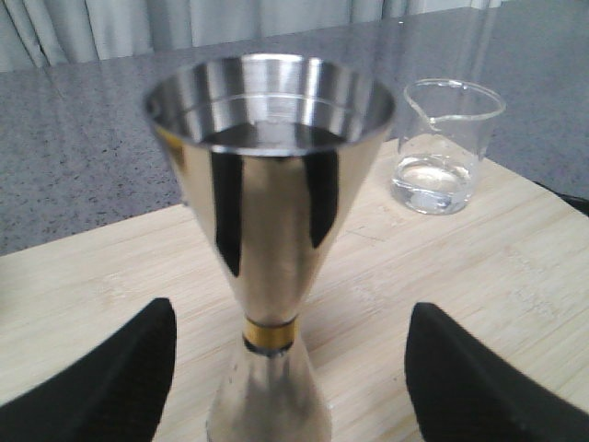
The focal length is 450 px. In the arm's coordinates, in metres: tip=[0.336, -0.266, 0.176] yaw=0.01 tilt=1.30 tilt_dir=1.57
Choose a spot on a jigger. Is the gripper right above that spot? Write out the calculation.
Jigger: at (271, 137)
Where the gripper would land: (293, 331)
Gap right in the picture ≈ -0.008 m
Gap up in the picture ≈ 0.016 m
Picture right, in the arm's axes = (cos(yaw), sin(yaw)) = (cos(0.01), sin(0.01)) = (1.000, 0.010)
Picture up, in the arm's axes = (-sin(yaw), cos(yaw)) = (-0.010, 1.000)
Move = gap right × picture right + gap up × picture up = -0.008 × (1.000, 0.010) + 0.016 × (-0.010, 1.000) = (-0.008, 0.016) m
New position = tip + move = (0.336, -0.266) + (-0.008, 0.016) = (0.328, -0.250) m
Length of the move = √((-0.008)² + 0.016²) = 0.018 m
Lined up (within 0.02 m)? 0.018 < 0.02, so yes
